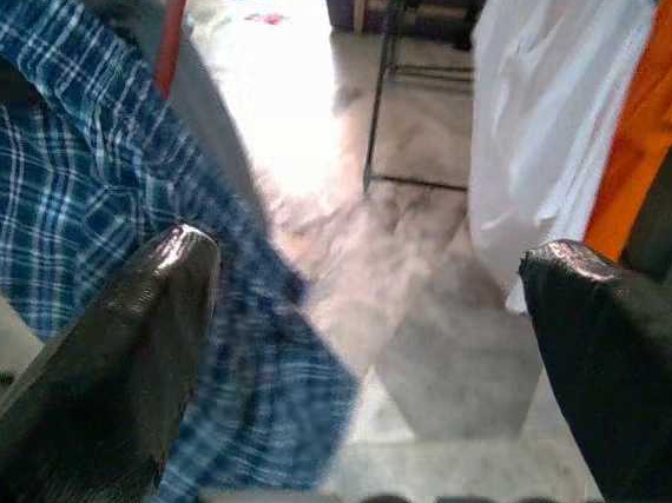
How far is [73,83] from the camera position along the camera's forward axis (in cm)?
18.1

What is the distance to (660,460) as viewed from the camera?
0.065 m

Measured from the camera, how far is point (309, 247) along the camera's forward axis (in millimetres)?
1221

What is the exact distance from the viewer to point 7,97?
7.18 inches

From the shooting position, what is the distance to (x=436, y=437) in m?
0.880

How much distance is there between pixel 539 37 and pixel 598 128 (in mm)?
204

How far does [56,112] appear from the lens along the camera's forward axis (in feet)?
0.612

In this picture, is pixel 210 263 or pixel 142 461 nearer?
pixel 142 461

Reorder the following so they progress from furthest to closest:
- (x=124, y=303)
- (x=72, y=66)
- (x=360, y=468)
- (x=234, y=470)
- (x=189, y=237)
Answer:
(x=360, y=468)
(x=234, y=470)
(x=72, y=66)
(x=189, y=237)
(x=124, y=303)

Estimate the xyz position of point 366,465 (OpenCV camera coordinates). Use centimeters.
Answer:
(5.1, 36.9, 83.7)

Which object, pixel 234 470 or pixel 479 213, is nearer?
pixel 234 470

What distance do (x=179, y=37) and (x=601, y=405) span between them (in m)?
0.219

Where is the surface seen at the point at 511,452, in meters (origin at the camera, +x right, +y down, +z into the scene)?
(0.312, 0.360, 0.870)

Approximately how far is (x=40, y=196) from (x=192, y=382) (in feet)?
0.506

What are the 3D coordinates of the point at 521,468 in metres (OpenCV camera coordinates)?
(0.325, 0.379, 0.852)

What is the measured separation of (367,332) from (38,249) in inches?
34.44

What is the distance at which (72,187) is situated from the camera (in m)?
0.203

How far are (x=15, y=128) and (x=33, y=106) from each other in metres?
0.013

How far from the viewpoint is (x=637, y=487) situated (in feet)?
0.227

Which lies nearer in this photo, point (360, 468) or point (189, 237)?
point (189, 237)

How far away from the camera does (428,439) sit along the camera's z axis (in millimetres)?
877

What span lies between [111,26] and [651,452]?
0.233m

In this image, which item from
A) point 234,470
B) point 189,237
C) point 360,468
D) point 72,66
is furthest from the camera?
point 360,468
